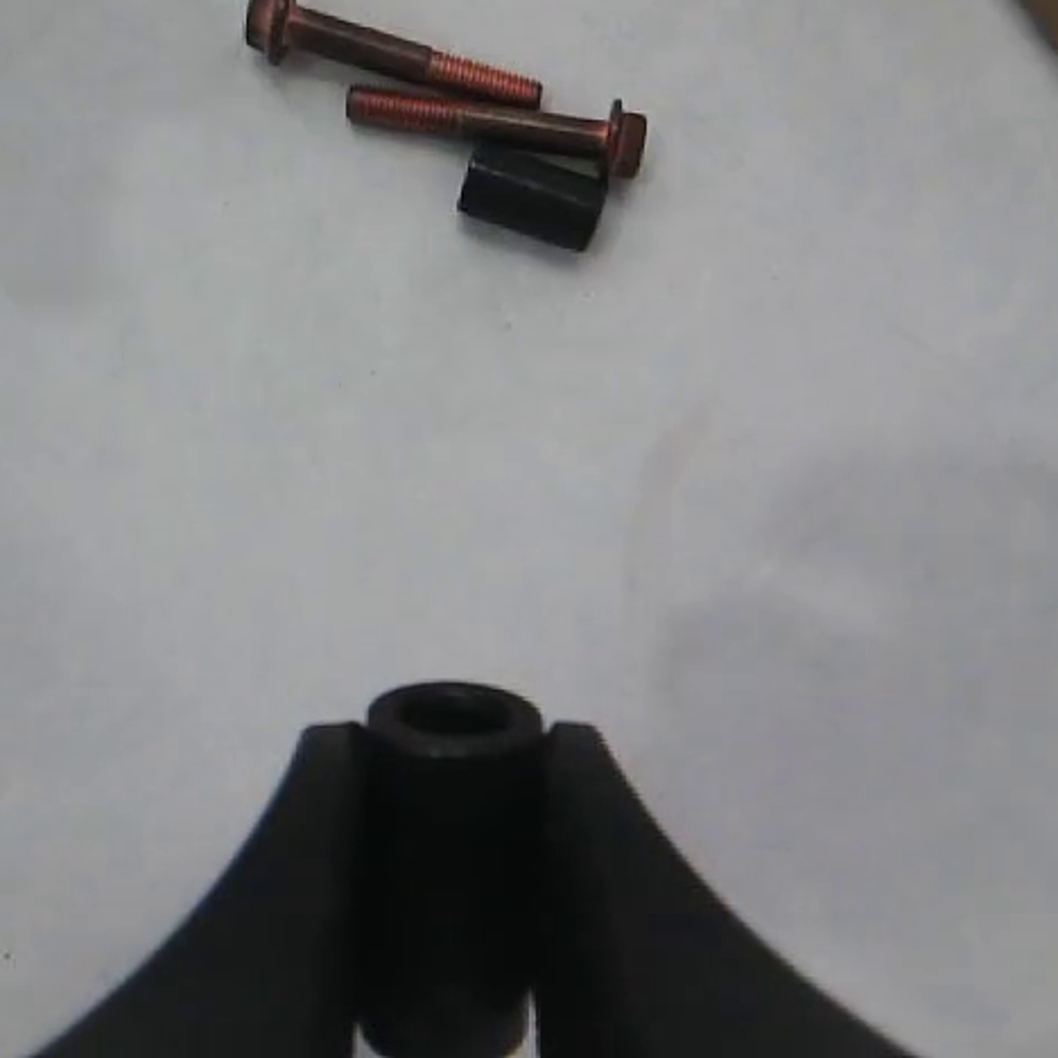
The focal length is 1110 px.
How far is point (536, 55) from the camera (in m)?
0.273
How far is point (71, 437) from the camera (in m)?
0.261
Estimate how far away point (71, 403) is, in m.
0.261
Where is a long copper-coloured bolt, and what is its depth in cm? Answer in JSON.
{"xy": [616, 141], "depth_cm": 25.9}
